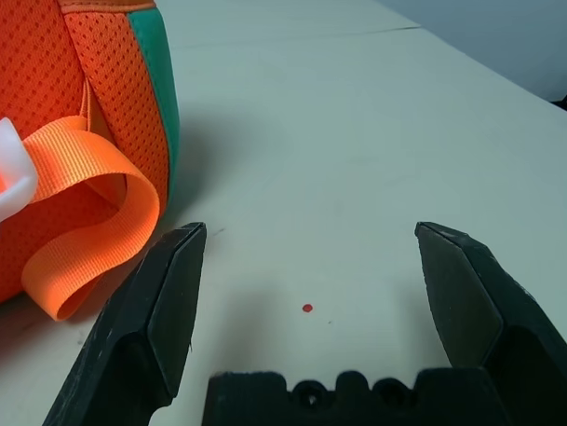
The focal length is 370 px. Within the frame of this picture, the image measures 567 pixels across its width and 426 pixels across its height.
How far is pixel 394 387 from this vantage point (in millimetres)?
62

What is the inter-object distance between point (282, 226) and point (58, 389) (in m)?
0.12

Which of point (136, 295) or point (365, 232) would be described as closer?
point (136, 295)

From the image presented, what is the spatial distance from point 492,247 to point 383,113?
0.519 feet

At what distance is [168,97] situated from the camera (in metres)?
0.18

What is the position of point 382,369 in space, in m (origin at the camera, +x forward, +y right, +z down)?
(0.138, 0.037, 0.059)

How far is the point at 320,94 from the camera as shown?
0.34 meters

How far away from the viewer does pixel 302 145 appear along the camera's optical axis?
26.5 centimetres

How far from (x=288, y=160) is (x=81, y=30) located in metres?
0.14

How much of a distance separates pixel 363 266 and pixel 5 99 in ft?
0.52

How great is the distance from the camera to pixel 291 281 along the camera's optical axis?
0.17 meters

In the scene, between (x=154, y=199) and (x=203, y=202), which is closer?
(x=154, y=199)

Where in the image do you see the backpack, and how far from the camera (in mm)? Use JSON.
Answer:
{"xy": [45, 103], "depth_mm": 135}

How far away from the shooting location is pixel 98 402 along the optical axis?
0.06 meters

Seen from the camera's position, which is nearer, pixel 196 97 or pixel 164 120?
pixel 164 120

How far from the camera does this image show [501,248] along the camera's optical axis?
0.605 ft

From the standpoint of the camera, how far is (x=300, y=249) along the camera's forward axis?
7.39 inches

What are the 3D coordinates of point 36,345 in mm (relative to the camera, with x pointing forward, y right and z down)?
(149, -102, 55)
